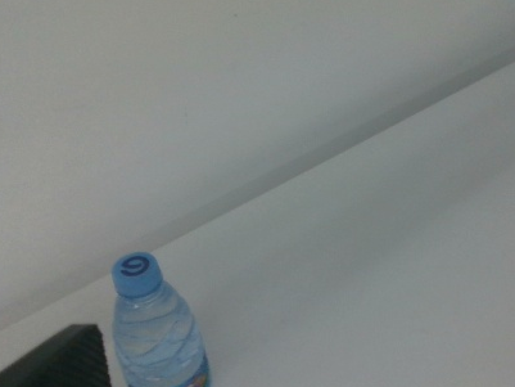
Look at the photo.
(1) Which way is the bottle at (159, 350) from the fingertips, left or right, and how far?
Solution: left 0.11 meters
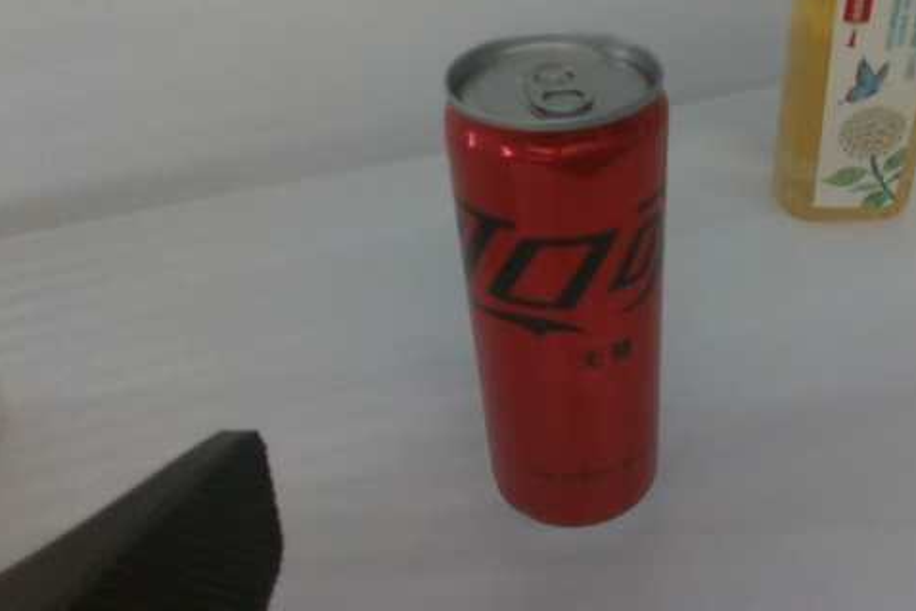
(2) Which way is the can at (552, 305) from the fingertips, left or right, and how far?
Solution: left 0.01 meters
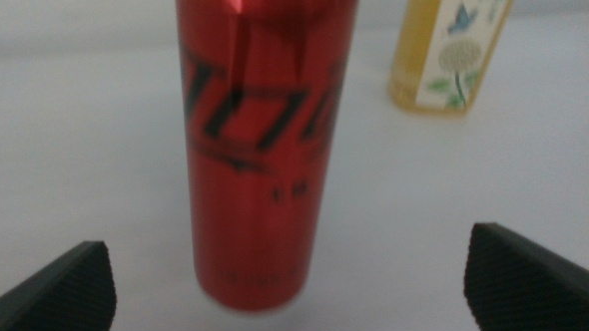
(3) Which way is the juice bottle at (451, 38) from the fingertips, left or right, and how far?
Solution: right 0.12 meters
